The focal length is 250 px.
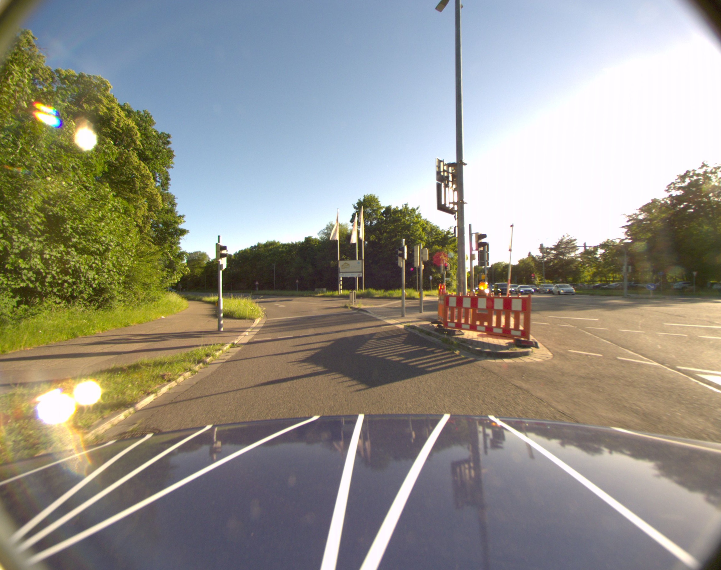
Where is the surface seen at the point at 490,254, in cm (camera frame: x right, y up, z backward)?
(1829, 475, -3611)

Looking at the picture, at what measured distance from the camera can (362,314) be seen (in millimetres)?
13849

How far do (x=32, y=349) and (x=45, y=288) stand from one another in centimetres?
452

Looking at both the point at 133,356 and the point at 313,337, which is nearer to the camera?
the point at 133,356

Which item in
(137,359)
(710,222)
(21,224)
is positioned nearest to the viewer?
(137,359)

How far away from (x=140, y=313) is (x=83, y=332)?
155 inches

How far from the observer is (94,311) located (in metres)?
11.7

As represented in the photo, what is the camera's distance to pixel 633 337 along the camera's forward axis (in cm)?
720

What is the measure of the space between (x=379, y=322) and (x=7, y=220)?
38.5 feet

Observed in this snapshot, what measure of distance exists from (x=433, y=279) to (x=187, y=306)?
122 feet

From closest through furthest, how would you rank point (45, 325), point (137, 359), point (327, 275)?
point (137, 359)
point (45, 325)
point (327, 275)

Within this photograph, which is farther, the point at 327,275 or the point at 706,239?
the point at 327,275

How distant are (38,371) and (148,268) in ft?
36.0

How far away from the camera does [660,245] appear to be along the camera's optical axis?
1458 inches

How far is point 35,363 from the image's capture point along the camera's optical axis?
559 cm

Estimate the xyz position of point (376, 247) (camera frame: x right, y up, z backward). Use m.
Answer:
(3.10, 8.64, -54.34)

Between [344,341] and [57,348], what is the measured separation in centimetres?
792

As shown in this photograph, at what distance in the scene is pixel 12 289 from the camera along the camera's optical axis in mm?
8289

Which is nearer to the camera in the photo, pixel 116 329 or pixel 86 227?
pixel 86 227

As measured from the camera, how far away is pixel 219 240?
9.22 m

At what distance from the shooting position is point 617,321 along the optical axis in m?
10.0

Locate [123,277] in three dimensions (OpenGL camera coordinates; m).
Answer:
(-12.65, 0.56, -13.40)

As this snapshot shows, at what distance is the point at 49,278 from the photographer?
976 cm
